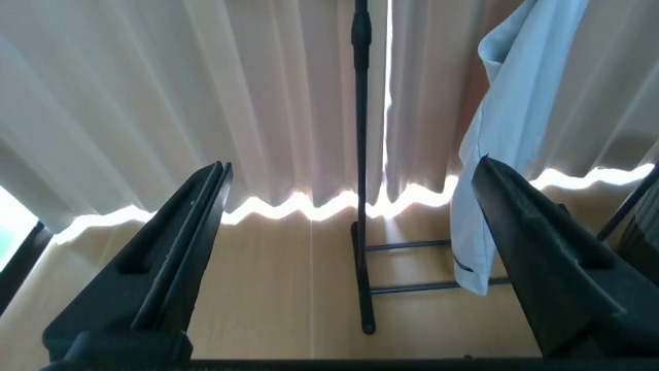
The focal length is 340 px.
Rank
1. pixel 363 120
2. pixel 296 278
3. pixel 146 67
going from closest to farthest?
1. pixel 363 120
2. pixel 146 67
3. pixel 296 278

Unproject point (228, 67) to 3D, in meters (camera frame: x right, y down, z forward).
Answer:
(-0.265, -0.315, 0.913)

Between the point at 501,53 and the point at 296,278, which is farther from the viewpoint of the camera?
the point at 296,278

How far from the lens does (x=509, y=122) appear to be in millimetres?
572

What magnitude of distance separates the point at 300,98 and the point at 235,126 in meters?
0.239

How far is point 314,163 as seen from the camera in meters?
1.160

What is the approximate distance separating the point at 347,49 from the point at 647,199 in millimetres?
943

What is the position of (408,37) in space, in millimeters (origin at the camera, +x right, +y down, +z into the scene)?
(208, -366, 842)

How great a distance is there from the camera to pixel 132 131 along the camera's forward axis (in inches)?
41.40

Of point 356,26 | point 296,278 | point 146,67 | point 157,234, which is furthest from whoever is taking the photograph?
point 296,278

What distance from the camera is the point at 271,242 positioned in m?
1.244

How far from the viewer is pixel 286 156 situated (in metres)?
1.176

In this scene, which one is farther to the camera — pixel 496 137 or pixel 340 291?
pixel 340 291

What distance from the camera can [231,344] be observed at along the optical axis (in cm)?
101.5

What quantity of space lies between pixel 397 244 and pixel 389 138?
1.230ft

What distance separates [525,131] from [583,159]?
848mm

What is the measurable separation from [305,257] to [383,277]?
0.280m

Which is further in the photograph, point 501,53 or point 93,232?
point 93,232

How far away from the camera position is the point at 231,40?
0.852 m

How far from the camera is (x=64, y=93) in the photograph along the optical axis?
957 mm

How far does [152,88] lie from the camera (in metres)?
0.942

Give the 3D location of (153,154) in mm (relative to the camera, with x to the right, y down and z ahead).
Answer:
(-575, -97, 1121)

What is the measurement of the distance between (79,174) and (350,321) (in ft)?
3.543
